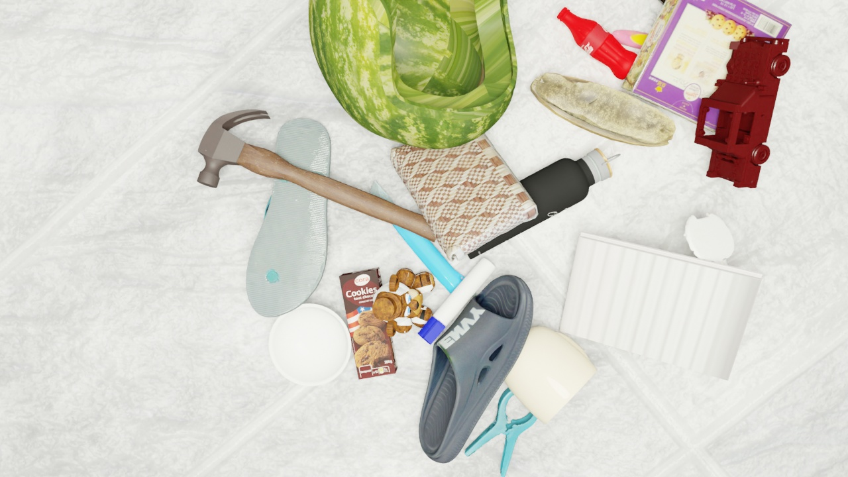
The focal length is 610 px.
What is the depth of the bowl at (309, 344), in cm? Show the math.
Opposite edges: (268, 347), (351, 347)
Actual size parallel to the image plane: about 11.3 cm
Apparent size = 351 - 268 = 83 px
Depth = focal length * actual size / apparent size = 610 * 11.3 / 83 = 83.0 cm
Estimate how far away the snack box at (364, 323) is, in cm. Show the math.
Opposite edges: (358, 271), (377, 376)
Actual size parallel to the image plane: about 14.4 cm
Apparent size = sqrt((377 - 358)^2 + (376 - 271)^2) = 107 px
Depth = focal length * actual size / apparent size = 610 * 14.4 / 107 = 82.1 cm
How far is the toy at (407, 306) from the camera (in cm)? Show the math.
Opposite edges: (403, 268), (403, 333)
Actual size parallel to the image plane: about 8.4 cm
Apparent size = 333 - 268 = 65 px
Depth = focal length * actual size / apparent size = 610 * 8.4 / 65 = 78.8 cm
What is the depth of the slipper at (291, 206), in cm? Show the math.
Opposite edges: (319, 122), (274, 317)
Actual size parallel to the image plane: about 26.8 cm
Apparent size = sqrt((319 - 274)^2 + (317 - 122)^2) = 200 px
Depth = focal length * actual size / apparent size = 610 * 26.8 / 200 = 81.7 cm
